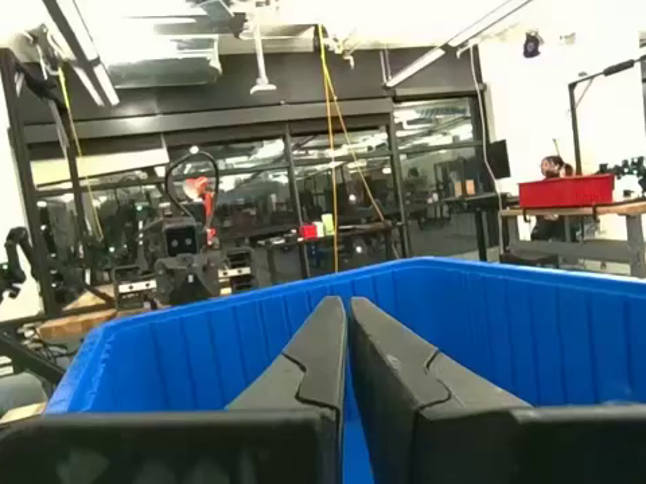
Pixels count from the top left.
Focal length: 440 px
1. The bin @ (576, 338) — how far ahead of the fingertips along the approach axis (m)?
Approximately 0.259 m
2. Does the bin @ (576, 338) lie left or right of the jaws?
Right
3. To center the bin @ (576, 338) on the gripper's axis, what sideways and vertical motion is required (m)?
0.239 m to the right and 0.176 m down
